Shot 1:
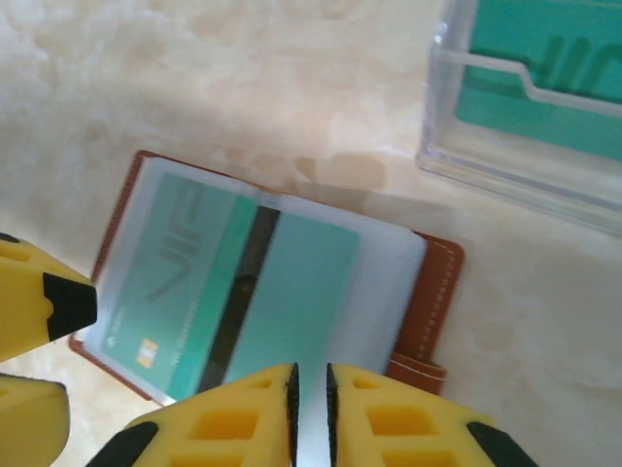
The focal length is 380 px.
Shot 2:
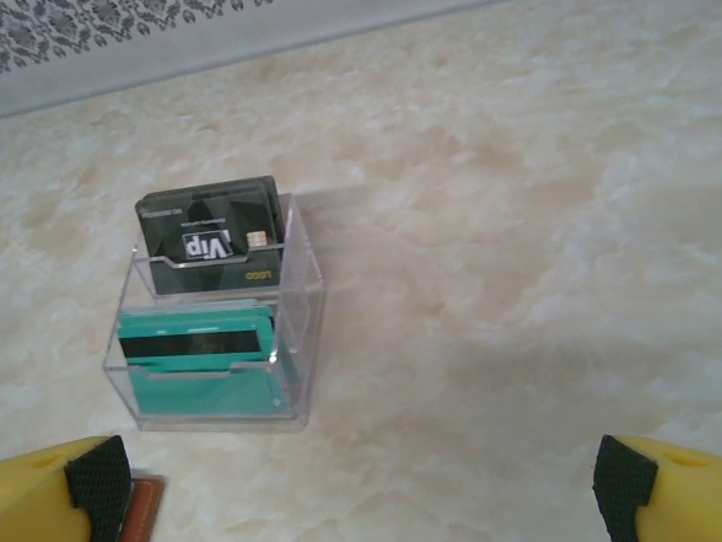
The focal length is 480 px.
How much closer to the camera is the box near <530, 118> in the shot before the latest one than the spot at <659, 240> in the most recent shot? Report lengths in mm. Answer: 151 millimetres
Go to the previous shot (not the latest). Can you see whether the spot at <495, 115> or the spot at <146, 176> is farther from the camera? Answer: the spot at <146, 176>
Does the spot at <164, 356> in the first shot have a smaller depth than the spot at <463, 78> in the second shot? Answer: yes
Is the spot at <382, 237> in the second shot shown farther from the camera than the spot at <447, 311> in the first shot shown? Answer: yes
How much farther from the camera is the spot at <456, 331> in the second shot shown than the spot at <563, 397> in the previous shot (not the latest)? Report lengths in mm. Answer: 154 millimetres
